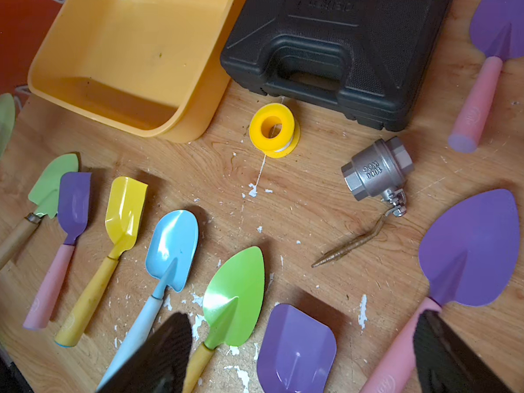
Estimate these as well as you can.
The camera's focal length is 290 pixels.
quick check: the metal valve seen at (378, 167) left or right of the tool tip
right
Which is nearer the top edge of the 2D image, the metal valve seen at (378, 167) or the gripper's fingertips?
the metal valve seen at (378, 167)
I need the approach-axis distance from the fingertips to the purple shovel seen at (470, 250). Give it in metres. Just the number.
0.146
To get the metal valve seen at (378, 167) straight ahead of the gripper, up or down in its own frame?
down
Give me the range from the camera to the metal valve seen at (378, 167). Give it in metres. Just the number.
0.279
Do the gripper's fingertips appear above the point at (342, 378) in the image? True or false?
true
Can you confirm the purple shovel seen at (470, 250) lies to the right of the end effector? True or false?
true
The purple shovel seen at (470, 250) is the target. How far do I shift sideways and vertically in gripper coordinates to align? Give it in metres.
right 0.152 and down 0.102
